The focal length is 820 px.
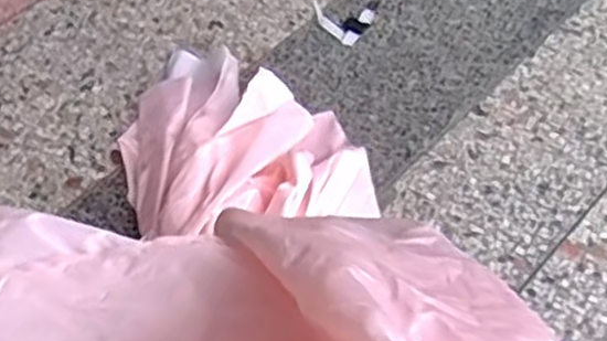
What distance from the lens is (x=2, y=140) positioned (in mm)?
1009

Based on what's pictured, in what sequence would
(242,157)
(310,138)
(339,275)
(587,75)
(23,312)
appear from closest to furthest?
(339,275)
(23,312)
(242,157)
(310,138)
(587,75)

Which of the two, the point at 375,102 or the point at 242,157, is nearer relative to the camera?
the point at 242,157

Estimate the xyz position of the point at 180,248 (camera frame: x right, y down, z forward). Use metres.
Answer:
(-0.075, 0.048, 0.499)

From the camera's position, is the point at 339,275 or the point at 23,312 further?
the point at 23,312

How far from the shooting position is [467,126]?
107.2 cm

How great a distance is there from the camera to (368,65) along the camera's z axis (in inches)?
43.76

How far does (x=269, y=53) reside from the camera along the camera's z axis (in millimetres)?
1112

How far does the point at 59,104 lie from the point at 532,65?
25.10 inches

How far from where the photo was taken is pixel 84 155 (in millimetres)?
1009

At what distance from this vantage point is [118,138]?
102.1 centimetres

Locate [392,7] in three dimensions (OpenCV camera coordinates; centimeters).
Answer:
(12.7, -23.4, 117.1)

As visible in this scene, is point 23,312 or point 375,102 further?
point 375,102

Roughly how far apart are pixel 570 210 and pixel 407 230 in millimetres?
569

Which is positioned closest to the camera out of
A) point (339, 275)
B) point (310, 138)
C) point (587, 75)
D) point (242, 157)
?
point (339, 275)

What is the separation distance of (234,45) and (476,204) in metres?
0.39

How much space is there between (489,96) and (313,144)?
0.26 m

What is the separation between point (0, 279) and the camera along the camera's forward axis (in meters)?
0.48

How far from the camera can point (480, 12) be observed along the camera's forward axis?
117.4 cm

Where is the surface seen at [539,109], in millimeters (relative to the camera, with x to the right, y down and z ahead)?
(314, -81, 1092)

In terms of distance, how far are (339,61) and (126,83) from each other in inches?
11.30

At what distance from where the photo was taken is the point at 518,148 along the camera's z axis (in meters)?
1.06

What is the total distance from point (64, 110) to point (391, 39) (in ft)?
1.48
